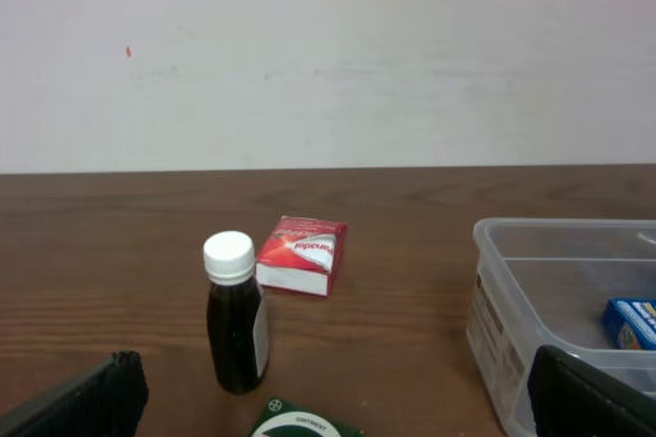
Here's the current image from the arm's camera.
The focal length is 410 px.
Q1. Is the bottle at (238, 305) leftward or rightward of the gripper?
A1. Left

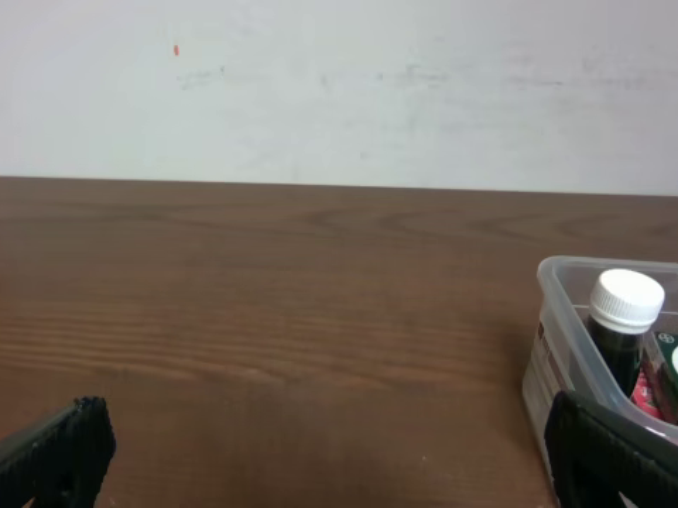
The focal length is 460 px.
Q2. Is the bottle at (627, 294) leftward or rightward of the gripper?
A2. Right

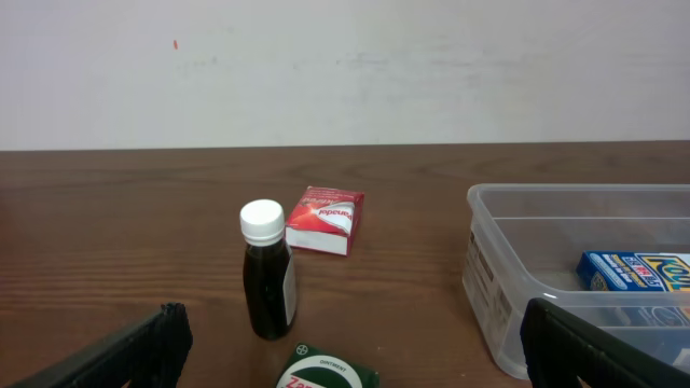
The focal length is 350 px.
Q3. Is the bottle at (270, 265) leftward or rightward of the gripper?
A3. Left

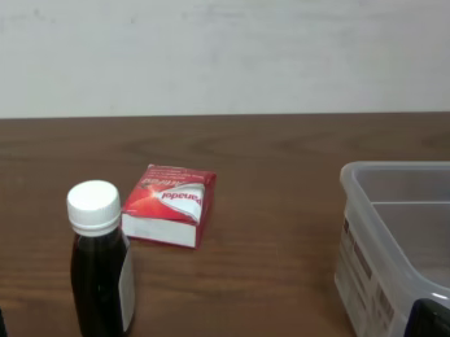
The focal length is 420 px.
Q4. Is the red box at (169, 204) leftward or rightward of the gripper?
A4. Left

